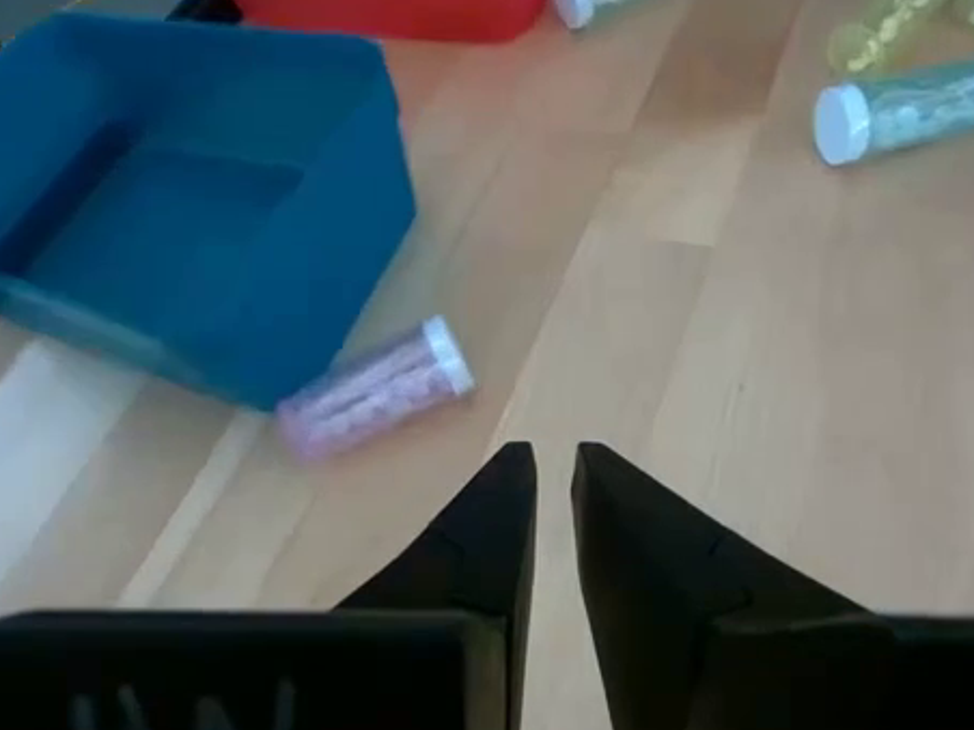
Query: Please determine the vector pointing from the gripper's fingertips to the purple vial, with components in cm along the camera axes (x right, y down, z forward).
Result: (-4.6, -1.2, 11.2)
